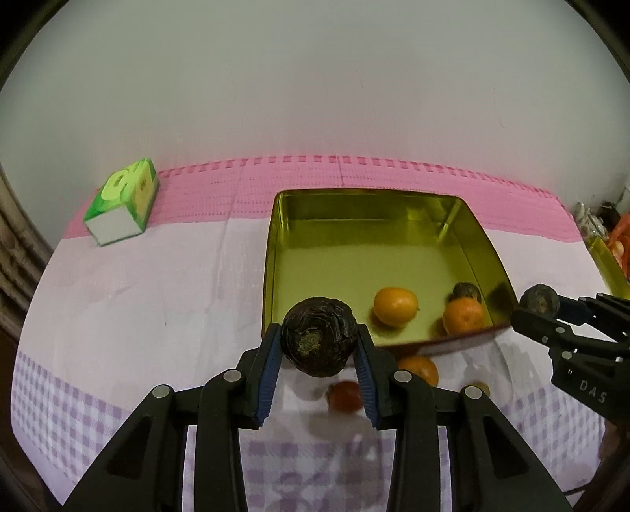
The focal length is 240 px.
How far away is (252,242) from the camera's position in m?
0.27

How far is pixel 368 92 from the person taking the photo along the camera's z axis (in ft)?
0.98

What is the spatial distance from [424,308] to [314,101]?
1.083ft

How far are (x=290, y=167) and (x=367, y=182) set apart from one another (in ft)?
0.41

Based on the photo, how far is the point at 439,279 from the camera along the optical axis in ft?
0.80

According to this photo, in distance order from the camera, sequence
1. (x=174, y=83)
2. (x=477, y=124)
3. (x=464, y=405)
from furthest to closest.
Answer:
1. (x=477, y=124)
2. (x=174, y=83)
3. (x=464, y=405)

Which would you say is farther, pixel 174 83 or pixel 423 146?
pixel 423 146

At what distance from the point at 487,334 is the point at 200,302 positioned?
278 mm

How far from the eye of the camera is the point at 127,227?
10.60 inches

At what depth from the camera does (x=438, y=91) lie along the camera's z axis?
0.921 feet

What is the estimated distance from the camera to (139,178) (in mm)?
279

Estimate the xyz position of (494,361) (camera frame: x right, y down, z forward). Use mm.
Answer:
(185, 101, 183)

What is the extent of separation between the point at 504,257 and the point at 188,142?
0.55 m

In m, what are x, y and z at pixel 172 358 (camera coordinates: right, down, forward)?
(-0.134, 0.089, 0.186)

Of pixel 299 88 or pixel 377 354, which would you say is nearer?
pixel 377 354

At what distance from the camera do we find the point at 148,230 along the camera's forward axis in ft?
0.94

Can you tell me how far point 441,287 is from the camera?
23.8cm

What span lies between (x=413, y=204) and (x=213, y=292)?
0.25 metres

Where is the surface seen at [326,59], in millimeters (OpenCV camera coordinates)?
(17, -299, 260)

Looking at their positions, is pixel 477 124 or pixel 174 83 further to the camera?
pixel 477 124

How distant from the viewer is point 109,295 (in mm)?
221

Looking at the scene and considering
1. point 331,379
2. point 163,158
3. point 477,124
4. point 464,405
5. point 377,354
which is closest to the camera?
point 464,405

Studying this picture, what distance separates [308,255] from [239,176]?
7.76 inches
